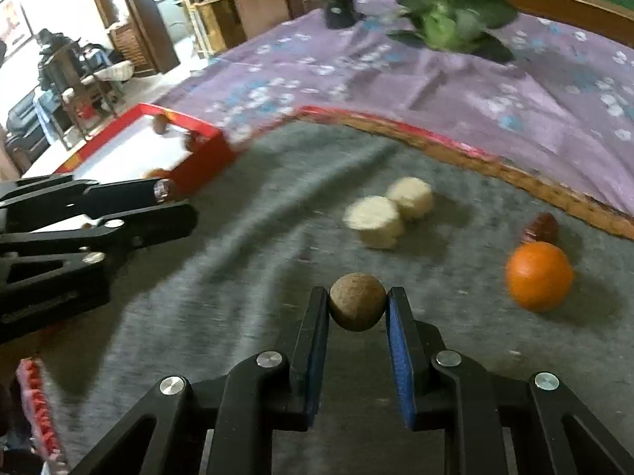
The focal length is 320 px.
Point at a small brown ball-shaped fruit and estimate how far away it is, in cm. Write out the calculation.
Position in the image: (356, 302)
Endpoints: (358, 272), (358, 331)
Size in pixels = 331 - 272 = 59 px
Real size ≈ 2.1 cm
Distance from the camera = focal length * real size / size in pixels = 320 * 2.1 / 59 = 11.4 cm
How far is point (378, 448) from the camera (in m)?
0.114
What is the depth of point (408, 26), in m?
0.439
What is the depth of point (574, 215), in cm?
16.7
